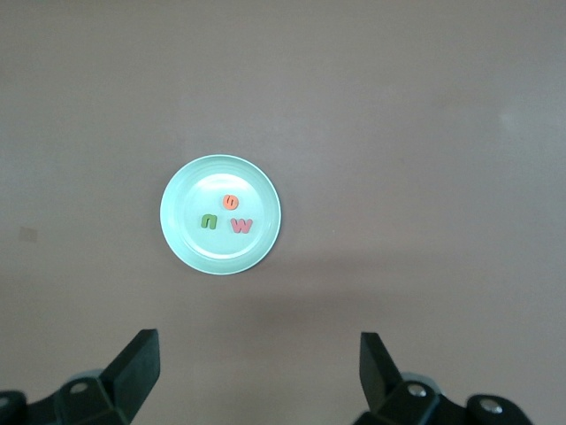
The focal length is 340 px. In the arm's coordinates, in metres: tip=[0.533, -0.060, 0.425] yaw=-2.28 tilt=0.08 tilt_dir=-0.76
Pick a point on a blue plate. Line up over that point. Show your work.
Blue plate: at (221, 207)
Where the gripper would land: (275, 241)
Gap right in the image ≈ -0.091 m
Gap up in the image ≈ 0.056 m
Image right, in the arm's axes = (cos(yaw), sin(yaw)) = (cos(-2.28), sin(-2.28)) = (-0.651, -0.759)
Image up, in the arm's axes = (-sin(yaw), cos(yaw)) = (0.759, -0.651)
Move = gap right · image right + gap up · image up = -0.091 · (-0.651, -0.759) + 0.056 · (0.759, -0.651) = (0.102, 0.033) m
New position = tip + move = (0.533, -0.060) + (0.102, 0.033) = (0.635, -0.027) m
Length of the move = √(0.102² + 0.033²) = 0.107 m
Lined up already (within 0.02 m)? 0.107 ≥ 0.02, so no
